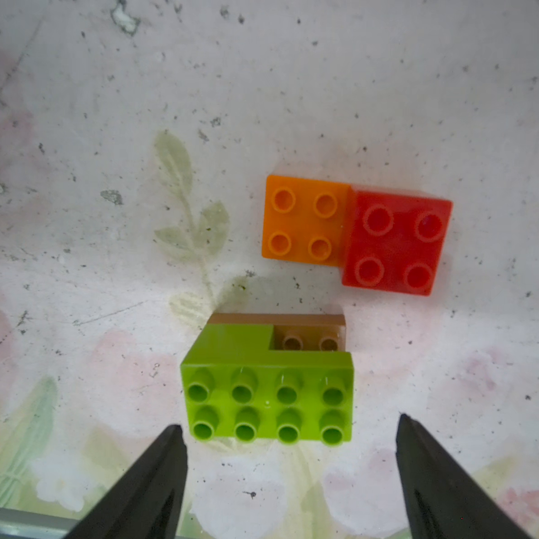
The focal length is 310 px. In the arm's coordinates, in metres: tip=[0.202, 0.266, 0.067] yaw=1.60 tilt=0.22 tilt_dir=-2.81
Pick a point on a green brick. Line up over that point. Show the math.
Green brick: at (258, 392)
Where the gripper would land: (294, 406)
Offset right in the picture ≈ -0.013 m
Offset up in the picture ≈ 0.003 m
Picture right, in the arm's axes = (cos(yaw), sin(yaw)) = (cos(1.60), sin(1.60)) = (-0.029, 1.000)
Picture up, in the arm's axes = (-sin(yaw), cos(yaw)) = (-1.000, -0.029)
Move = offset right · picture right + offset up · picture up = -0.013 · (-0.029, 1.000) + 0.003 · (-1.000, -0.029) = (-0.003, -0.013) m
Goal = tip + move = (0.202, 0.266) + (-0.003, -0.013) = (0.199, 0.253) m
Length of the move = √((-0.003)² + (-0.013)²) = 0.013 m
Lined up before the move (within 0.02 m)? 0.013 < 0.02, so yes
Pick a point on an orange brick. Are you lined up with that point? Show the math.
Orange brick: at (304, 208)
Where the gripper would land: (294, 406)
Offset right in the picture ≈ 0.002 m
Offset up in the picture ≈ 0.063 m
Picture right, in the arm's axes = (cos(yaw), sin(yaw)) = (cos(1.60), sin(1.60)) = (-0.029, 1.000)
Picture up, in the arm's axes = (-sin(yaw), cos(yaw)) = (-1.000, -0.029)
Move = offset right · picture right + offset up · picture up = 0.002 · (-0.029, 1.000) + 0.063 · (-1.000, -0.029) = (-0.063, 0.000) m
Goal = tip + move = (0.202, 0.266) + (-0.063, 0.000) = (0.139, 0.266) m
Length of the move = √((-0.063)² + 0.000²) = 0.063 m
Lined up (within 0.02 m)? 0.063 ≥ 0.02, so no
